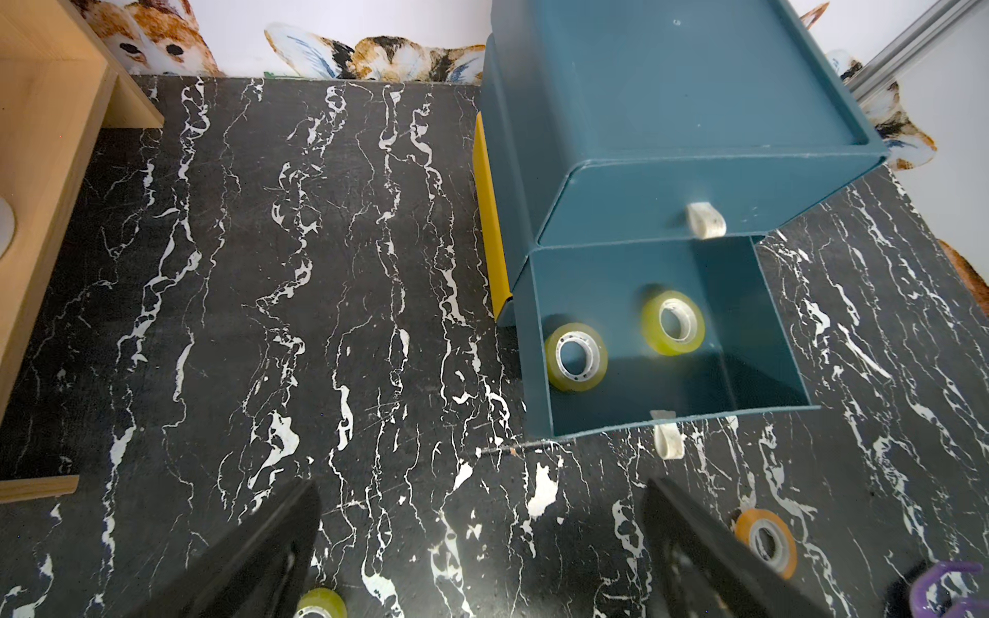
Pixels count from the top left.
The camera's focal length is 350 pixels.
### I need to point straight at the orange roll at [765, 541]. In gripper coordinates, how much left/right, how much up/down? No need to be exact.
right 10 inches and down 10 inches

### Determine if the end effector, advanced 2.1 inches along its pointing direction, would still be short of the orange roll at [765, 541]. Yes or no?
yes

